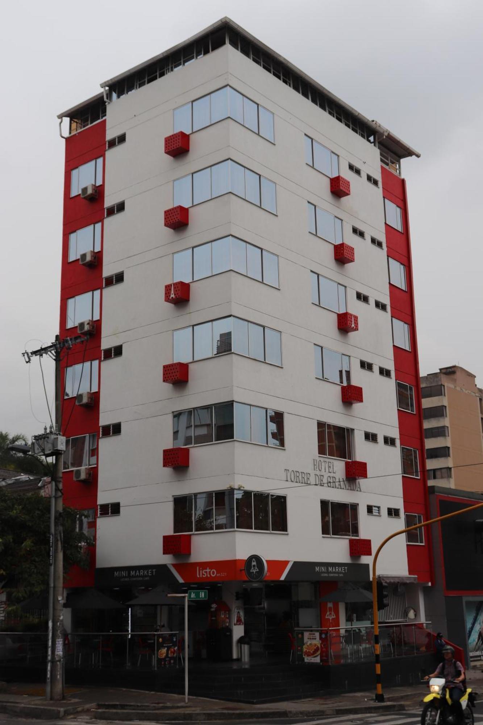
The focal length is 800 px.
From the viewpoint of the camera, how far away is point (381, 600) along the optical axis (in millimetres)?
32312

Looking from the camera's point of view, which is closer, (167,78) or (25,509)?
(25,509)

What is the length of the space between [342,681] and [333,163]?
25096 mm

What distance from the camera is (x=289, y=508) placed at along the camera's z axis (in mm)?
33219

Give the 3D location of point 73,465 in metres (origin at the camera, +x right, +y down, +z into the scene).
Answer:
(-7.86, 4.82, 37.31)

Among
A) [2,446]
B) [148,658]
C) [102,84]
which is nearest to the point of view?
[148,658]

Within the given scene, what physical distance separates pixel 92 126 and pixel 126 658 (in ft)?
85.6

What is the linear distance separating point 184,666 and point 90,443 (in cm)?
1278

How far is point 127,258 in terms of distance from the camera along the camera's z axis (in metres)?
37.2

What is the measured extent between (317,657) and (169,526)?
776 cm

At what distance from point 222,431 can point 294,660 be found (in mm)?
9074

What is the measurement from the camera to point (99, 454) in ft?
119

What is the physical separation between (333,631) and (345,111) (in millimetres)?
27338

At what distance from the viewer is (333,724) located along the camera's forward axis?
2167 centimetres

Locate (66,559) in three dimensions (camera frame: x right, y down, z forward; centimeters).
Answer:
(-695, 782, 3167)

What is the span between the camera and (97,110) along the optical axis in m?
41.9

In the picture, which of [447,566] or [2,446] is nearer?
[447,566]

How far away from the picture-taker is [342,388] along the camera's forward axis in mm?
37938

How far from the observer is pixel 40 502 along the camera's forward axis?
3175 cm

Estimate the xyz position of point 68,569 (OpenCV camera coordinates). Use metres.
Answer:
(-6.93, 8.29, 31.94)

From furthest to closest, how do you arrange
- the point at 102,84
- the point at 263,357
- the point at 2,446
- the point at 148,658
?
the point at 2,446 > the point at 102,84 > the point at 263,357 > the point at 148,658

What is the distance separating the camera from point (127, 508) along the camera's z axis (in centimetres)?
3425

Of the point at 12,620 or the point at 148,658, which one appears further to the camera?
the point at 12,620
